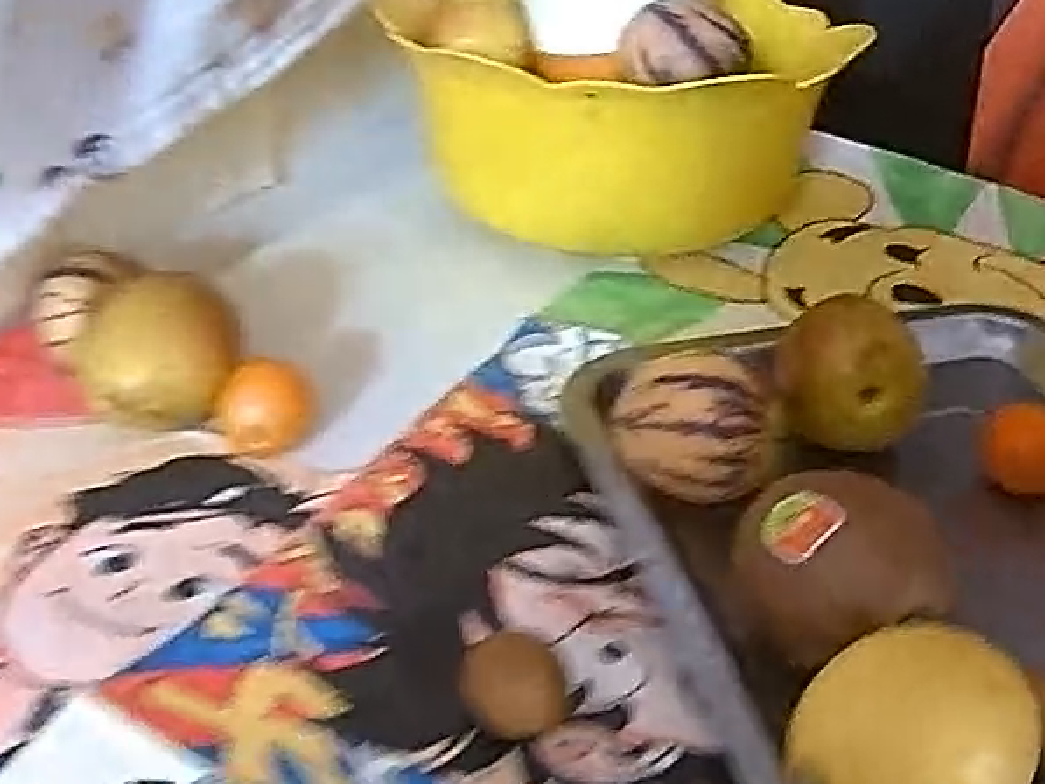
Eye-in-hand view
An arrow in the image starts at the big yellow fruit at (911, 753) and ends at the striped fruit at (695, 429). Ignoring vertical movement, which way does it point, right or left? left
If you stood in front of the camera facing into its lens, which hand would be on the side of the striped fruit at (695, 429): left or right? left
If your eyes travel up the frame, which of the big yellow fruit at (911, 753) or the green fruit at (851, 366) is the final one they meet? the green fruit
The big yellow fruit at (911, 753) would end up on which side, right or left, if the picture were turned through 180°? left
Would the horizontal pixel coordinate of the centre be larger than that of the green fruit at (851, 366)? no
